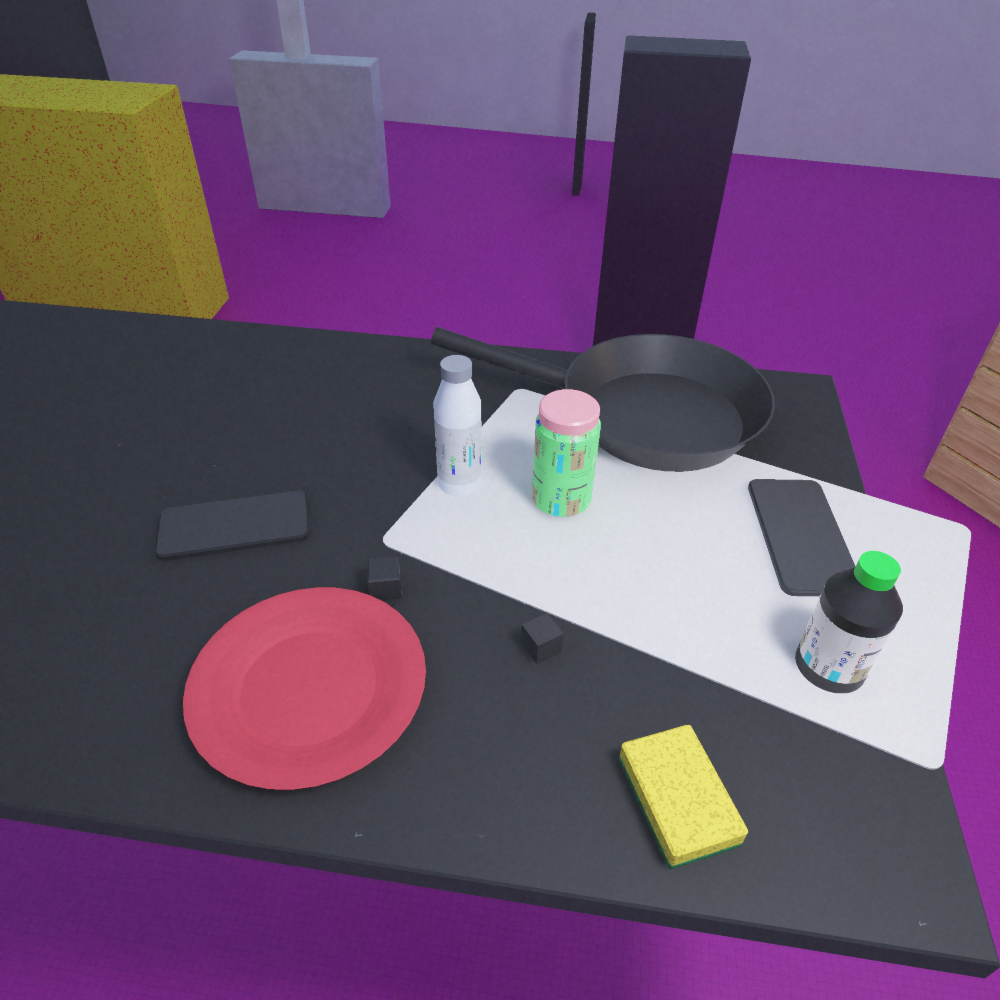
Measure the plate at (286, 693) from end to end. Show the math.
True span ≈ 19.4 cm
Opposite edges: (186, 727), (421, 649)
Span in pixels = √((421 - 186)² + (727 - 649)²) = 248 px
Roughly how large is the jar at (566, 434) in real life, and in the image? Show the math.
True span ≈ 12.8 cm
Opposite edges: (556, 515), (572, 390)
Span in pixels = √((572 - 556)² + (515 - 390)²) = 126 px
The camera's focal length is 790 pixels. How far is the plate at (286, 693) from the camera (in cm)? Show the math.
Depth = focal length · true span / span in pixels = 790 · 19.4 / 248 = 61.8 cm
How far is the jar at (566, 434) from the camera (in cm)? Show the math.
Depth = focal length · true span / span in pixels = 790 · 12.8 / 126 = 80.3 cm
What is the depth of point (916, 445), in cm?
219.8
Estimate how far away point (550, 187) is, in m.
3.533
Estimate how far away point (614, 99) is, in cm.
385.0
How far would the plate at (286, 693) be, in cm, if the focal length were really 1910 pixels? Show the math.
Depth = focal length · true span / span in pixels = 1910 · 19.4 / 248 = 149.4 cm
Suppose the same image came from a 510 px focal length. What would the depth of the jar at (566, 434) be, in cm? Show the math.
Depth = focal length · true span / span in pixels = 510 · 12.8 / 126 = 51.8 cm
